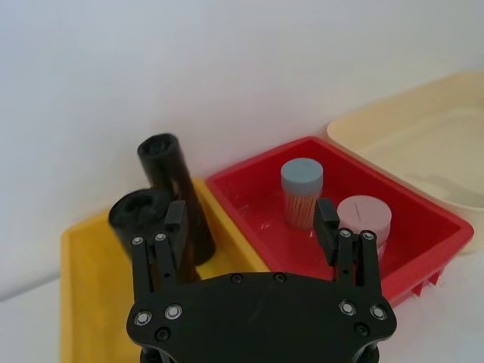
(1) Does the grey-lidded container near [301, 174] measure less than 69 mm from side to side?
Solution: Yes
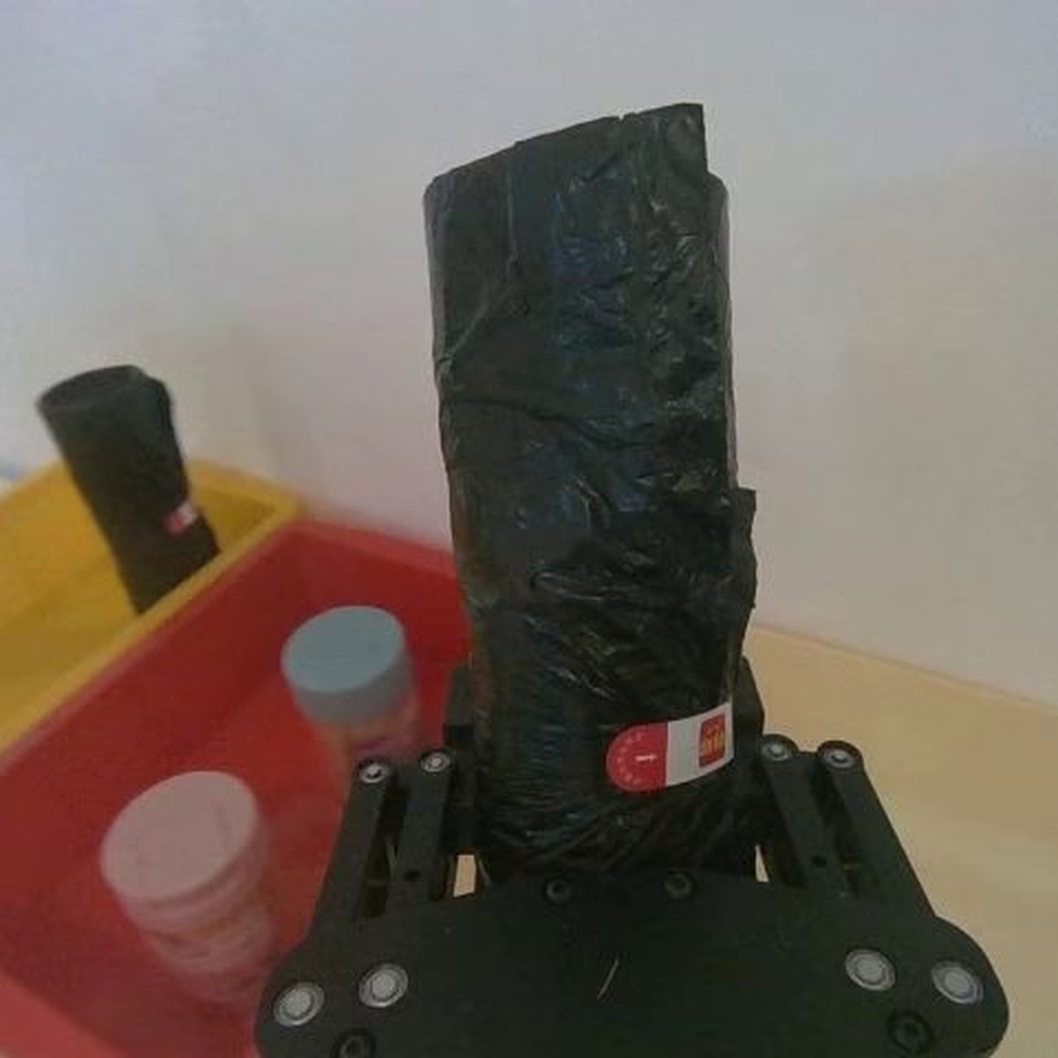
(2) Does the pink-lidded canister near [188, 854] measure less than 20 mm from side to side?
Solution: No
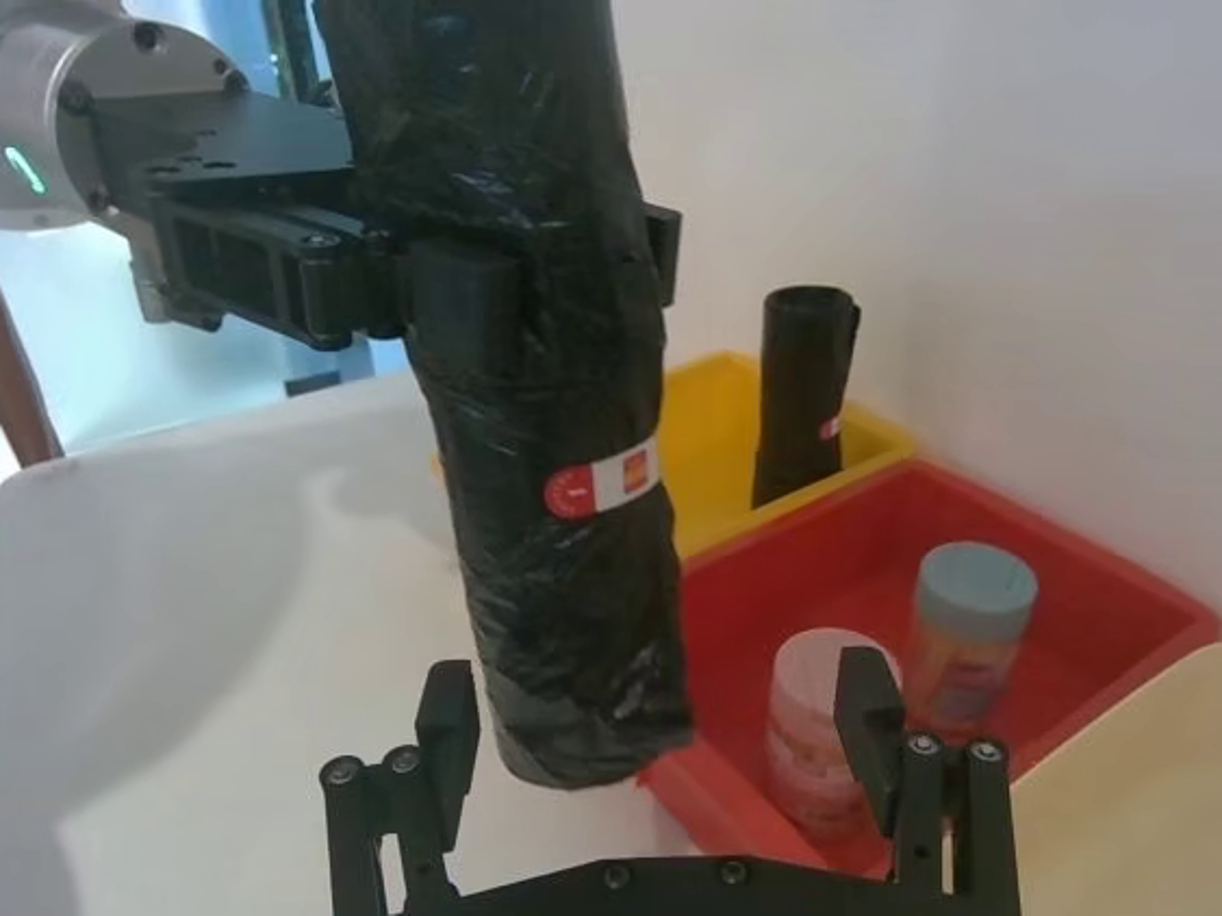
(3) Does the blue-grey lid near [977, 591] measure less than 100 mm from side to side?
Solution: Yes
